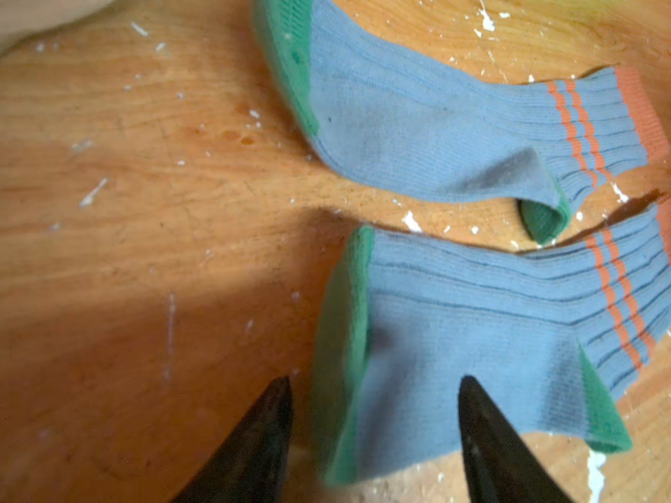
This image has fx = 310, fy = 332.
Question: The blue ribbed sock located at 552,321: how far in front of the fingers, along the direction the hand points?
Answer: approx. 52 millimetres

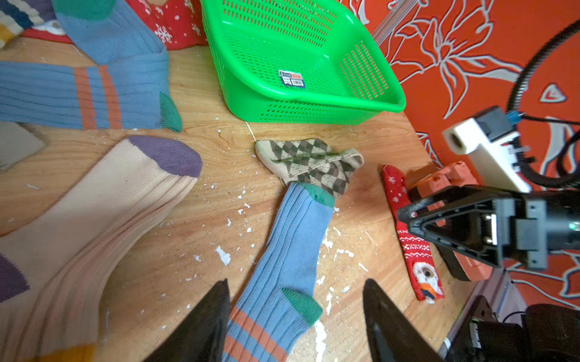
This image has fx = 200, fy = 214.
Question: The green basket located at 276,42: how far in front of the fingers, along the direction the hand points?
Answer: approx. 429 millimetres

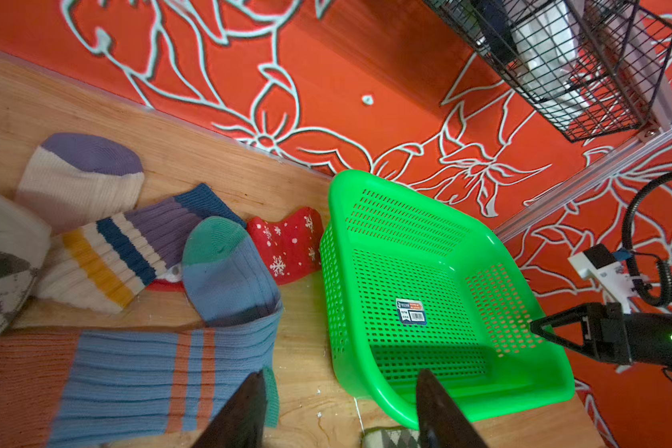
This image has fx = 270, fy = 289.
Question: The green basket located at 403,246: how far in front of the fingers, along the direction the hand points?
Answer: approx. 337 millimetres

